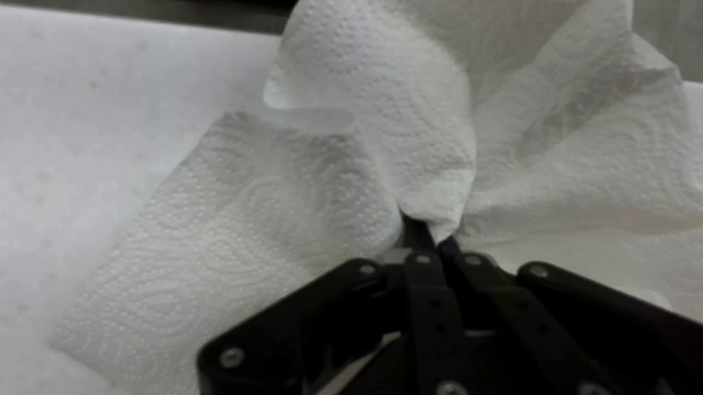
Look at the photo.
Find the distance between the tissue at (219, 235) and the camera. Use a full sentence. Measured from the camera, the tissue at (219, 235) is 15 cm away.
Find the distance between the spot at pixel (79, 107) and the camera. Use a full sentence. Measured from the camera, the spot at pixel (79, 107) is 14 cm away.
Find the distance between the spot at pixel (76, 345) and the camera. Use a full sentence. Measured from the camera, the spot at pixel (76, 345) is 14 cm away.
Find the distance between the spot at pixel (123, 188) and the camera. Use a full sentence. Measured from the camera, the spot at pixel (123, 188) is 15 cm away.
